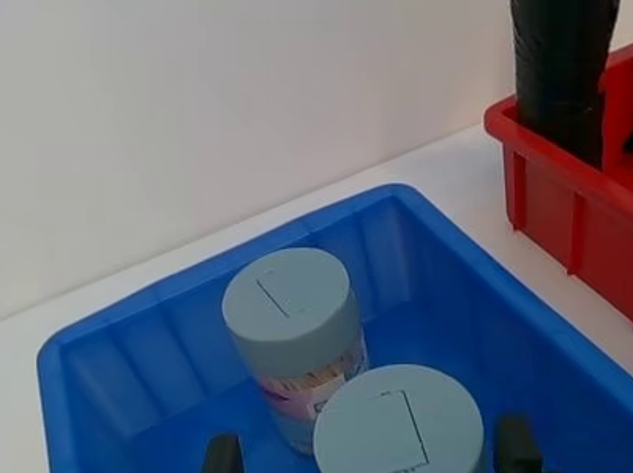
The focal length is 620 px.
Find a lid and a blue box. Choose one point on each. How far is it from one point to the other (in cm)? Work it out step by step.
Lid: at (400, 431), depth ≈ 17.5 cm
Blue box: at (144, 379), depth ≈ 27.4 cm
Gap across the image ≈ 10.4 cm
Depth gap = 27.4 - 17.5 = 9.9 cm
Straight-line distance = sqrt(gap across the image^2 + depth gap^2) = sqrt(10.4^2 + 9.9^2) = 14.4 cm
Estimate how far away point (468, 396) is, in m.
0.18
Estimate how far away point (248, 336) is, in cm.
21.3
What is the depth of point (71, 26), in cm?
30.5
